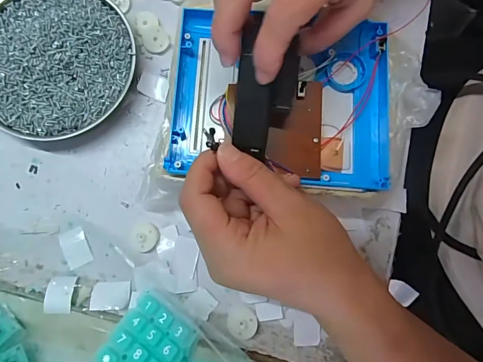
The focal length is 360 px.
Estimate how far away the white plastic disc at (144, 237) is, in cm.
28.9
